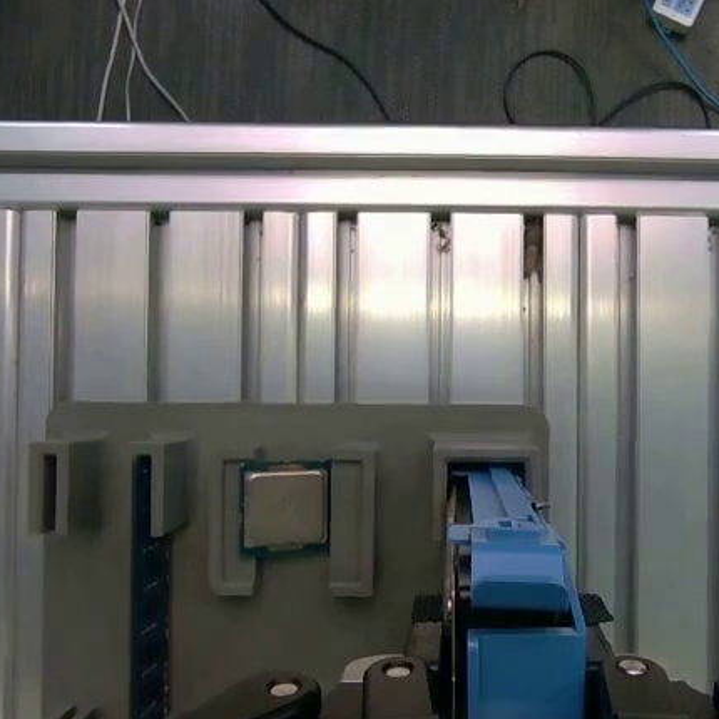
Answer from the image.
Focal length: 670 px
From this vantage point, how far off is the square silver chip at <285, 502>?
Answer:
26.3 centimetres.
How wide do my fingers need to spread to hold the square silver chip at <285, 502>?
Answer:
3.2 centimetres.
